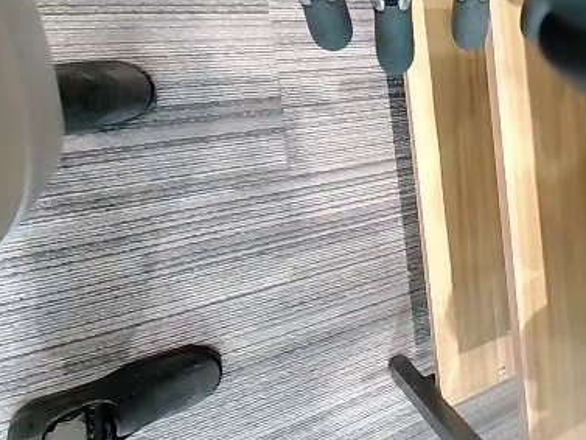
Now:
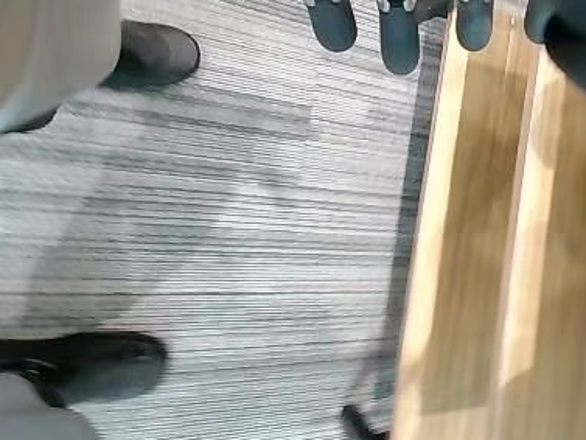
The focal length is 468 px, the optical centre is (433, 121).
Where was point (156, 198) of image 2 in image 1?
[155, 226]
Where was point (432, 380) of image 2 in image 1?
[464, 320]
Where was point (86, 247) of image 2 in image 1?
[104, 289]
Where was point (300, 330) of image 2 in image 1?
[332, 305]
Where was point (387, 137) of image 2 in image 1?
[366, 105]
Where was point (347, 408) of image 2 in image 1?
[392, 359]
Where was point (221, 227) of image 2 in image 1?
[229, 235]
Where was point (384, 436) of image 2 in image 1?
[433, 376]
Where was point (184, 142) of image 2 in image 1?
[163, 166]
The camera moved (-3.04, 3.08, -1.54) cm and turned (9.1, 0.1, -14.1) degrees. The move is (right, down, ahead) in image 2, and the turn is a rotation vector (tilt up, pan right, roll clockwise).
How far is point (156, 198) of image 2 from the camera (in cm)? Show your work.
Same point in image 1: (155, 226)
Lens distortion: small
Without the rotation = (155, 226) rotated by (-9.1, -0.1, 14.1) degrees = (116, 231)
Shift in x = 116 - 156 = -40 px
Pixels from centre = 116 - 433 = -317 px
Depth = (focal length × move right - pixels from centre × move ahead) / shift = (468 × (-3.04) - (-317) × (-1.54)) / (-40) = (-1422.72 - 488.18) / (-40) = -1910.9 / (-40) = 47.8 cm
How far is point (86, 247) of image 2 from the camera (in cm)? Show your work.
Same point in image 1: (104, 289)
Lens distortion: small
Without the rotation = (104, 289) rotated by (-9.1, -0.1, 14.1) degrees = (41, 284)
Shift in x = 41 - 86 = -45 px
Pixels from centre = 41 - 433 = -392 px
Depth = (focal length × move right - pixels from centre × move ahead) / shift = (468 × (-3.04) - (-392) × (-1.54)) / (-45) = (-1422.72 - 603.68) / (-45) = -2026.4 / (-45) = 45.0 cm
